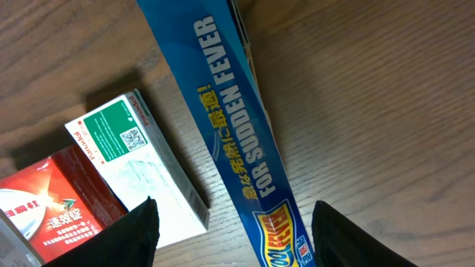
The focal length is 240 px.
Under 8 centimeters from my fingertips to the red box @ (60, 204)? (Y/N)
Answer: N
Which way and how far, on each of its three axes, should the hand travel to reach the blue-printed packet?
Answer: left 1.0 centimeters / up 7.0 centimeters / back 0.1 centimeters
Along the gripper's forward direction, how far do the fingertips have left to the white-and-green box @ (116, 133)?
Answer: approximately 7.4 centimeters
In this wrist-cam shot, is the white-and-green box @ (116, 133) on the left or the right side of the fingers?
Answer: left
